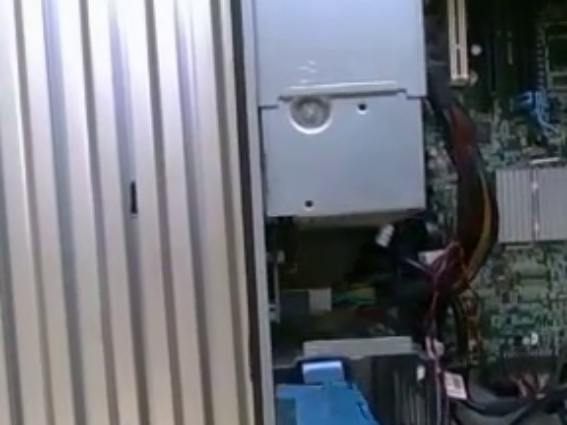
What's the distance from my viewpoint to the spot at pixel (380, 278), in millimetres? ~401 millimetres.
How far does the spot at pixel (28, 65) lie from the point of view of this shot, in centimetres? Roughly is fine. ~48 centimetres.
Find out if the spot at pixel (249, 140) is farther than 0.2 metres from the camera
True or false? True.
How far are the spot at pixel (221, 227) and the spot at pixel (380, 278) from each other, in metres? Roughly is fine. ~0.12 metres.
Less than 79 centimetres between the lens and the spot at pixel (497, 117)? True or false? True.
